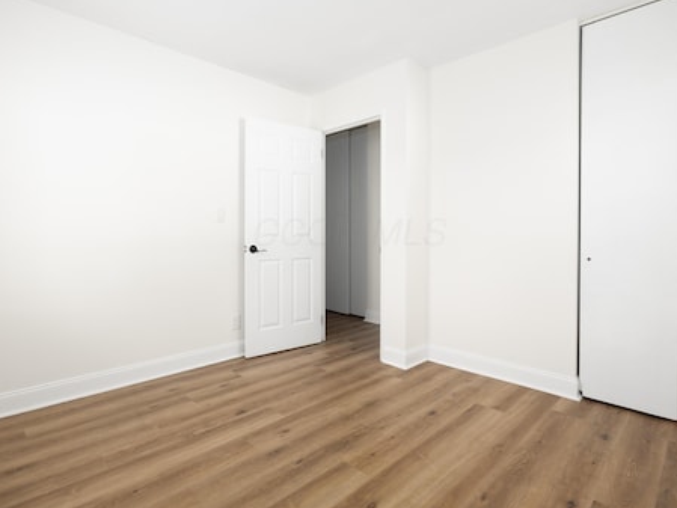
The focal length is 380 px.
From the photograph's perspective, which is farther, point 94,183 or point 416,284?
point 416,284

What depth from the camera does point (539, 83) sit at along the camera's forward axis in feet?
8.94

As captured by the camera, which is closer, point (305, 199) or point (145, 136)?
point (145, 136)

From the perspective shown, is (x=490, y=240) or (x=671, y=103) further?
(x=490, y=240)

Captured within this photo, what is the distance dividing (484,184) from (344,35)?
1.62 m

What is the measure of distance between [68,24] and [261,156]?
163cm

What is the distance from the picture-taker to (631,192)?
93.8 inches

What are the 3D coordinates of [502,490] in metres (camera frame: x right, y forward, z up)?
(0.73, 1.74, -1.04)

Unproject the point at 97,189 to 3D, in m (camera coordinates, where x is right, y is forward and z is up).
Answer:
(-1.72, 2.77, 0.47)

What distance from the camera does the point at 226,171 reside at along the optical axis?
3.47m

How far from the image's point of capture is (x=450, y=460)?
6.47 ft

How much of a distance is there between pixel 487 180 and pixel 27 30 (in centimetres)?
339

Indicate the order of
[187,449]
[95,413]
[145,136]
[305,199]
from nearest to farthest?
[187,449] → [95,413] → [145,136] → [305,199]

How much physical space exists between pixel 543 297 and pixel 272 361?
7.54 feet

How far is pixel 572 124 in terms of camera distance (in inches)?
102

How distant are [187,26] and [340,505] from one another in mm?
3120

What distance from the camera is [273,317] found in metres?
3.70

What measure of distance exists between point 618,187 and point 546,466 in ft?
5.77

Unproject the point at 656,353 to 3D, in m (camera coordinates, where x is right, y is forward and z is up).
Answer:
(1.96, 2.34, -0.61)

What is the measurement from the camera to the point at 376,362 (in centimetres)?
344

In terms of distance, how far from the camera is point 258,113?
369cm

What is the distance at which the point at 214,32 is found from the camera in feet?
9.22

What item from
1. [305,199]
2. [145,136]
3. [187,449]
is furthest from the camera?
[305,199]
